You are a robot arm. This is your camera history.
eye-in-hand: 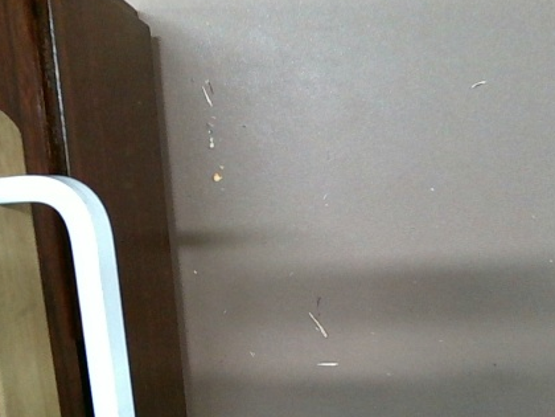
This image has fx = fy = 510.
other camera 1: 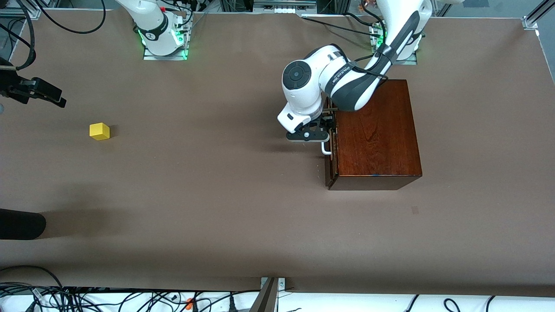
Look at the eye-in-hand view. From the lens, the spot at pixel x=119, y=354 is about 147 millimetres away.
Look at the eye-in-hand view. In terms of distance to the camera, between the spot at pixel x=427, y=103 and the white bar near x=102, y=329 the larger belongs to the spot at pixel x=427, y=103.
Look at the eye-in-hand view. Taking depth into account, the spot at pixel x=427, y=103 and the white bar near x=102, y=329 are 197 millimetres apart.
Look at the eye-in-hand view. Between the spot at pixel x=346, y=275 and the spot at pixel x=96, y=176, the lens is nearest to the spot at pixel x=96, y=176.
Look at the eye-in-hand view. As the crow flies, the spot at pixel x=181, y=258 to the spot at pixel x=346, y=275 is 94 millimetres.
